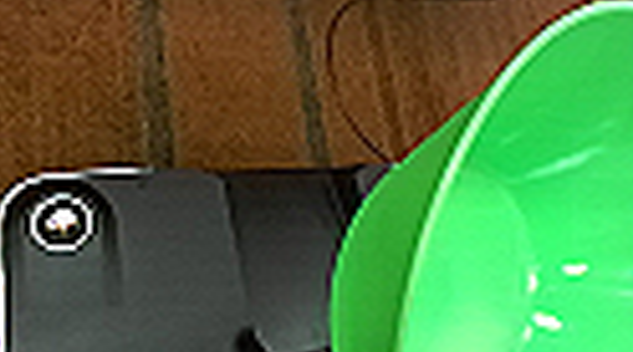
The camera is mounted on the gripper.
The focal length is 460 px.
If you measured straight from the spot at pixel column 451, row 2 to the translucent green bowl at column 548, row 221 with a ruler, what would you get? [millimeters] -> The distance is about 1296 mm.
Depth of the spot at pixel column 313, row 22 from the viewer? [millimeters] -> The spot at pixel column 313, row 22 sits about 1063 mm away.
Which one's nearer, the translucent green bowl at column 548, row 221 or the spot at pixel column 451, row 2? -> The translucent green bowl at column 548, row 221 is closest.
How much further from the lens than the spot at pixel column 497, row 283 is the spot at pixel column 58, row 145? [millimeters] -> The gap is 525 mm.
Do you think the spot at pixel column 237, row 7 or the spot at pixel column 181, row 109 is closer to the camera? -> Should be the spot at pixel column 181, row 109.
Please verify whether the lens is less than 120 mm from the spot at pixel column 569, row 206. (yes/no) -> No.
